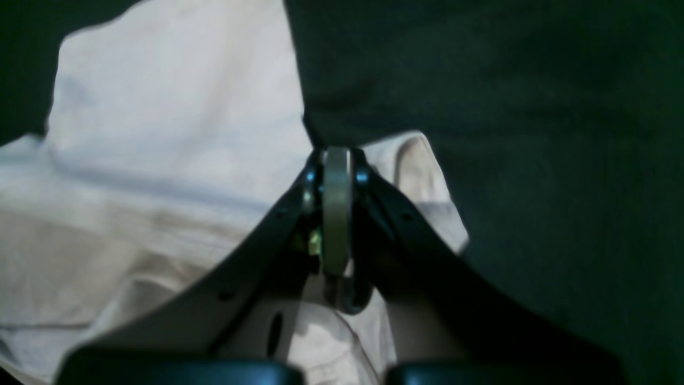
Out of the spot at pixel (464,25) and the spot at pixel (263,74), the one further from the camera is the spot at pixel (263,74).
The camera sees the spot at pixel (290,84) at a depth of 17.8 cm.
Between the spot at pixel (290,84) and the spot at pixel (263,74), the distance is 1.9 cm.
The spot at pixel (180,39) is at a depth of 18.8 cm.
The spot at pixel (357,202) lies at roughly 9.2 cm from the camera.
